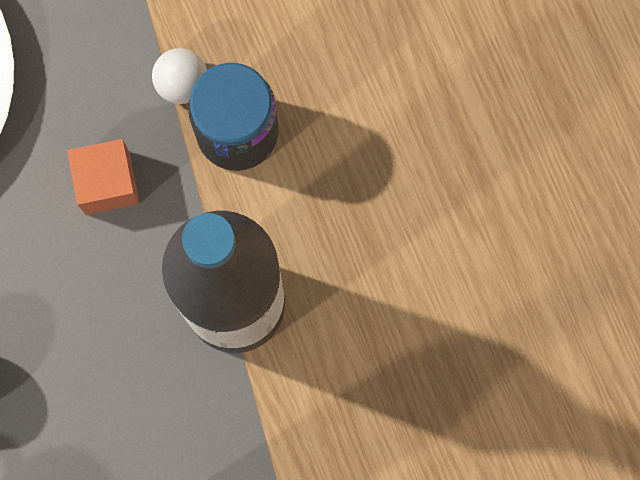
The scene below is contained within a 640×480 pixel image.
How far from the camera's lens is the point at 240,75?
1149 millimetres

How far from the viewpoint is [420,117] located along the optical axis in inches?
48.83

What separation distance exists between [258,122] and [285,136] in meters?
0.10

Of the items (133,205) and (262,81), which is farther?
(133,205)

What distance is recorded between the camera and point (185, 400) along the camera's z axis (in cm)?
120.4

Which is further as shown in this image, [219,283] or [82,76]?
[82,76]

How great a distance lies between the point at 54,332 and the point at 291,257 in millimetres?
190

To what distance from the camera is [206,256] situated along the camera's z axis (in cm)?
91.7

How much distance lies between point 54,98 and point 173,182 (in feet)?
0.38

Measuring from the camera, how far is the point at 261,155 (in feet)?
3.96

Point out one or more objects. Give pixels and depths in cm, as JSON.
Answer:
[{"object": "jar", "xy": [234, 116], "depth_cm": 114.4}, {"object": "block", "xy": [103, 177], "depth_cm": 118.9}]

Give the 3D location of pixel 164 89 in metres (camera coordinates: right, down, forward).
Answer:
(-0.118, -0.115, 1.209)

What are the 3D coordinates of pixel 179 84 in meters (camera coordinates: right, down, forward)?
(-0.107, -0.118, 1.204)

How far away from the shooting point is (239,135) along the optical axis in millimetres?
1141

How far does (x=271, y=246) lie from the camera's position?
103.0 centimetres

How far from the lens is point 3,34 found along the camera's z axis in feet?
4.02

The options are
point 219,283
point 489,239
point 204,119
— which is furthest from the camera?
point 489,239

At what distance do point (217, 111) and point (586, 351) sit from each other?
33.6 cm
